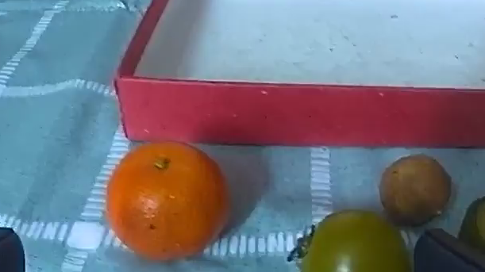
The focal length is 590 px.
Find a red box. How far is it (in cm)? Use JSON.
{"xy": [282, 44], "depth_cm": 33.9}
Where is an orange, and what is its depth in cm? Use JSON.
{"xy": [167, 190], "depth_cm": 19.5}
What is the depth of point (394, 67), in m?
0.312
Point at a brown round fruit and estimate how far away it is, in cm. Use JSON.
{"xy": [414, 183], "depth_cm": 20.6}
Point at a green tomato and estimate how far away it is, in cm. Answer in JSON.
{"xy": [356, 269], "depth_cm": 16.6}
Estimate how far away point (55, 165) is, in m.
0.257
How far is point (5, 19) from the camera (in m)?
0.399
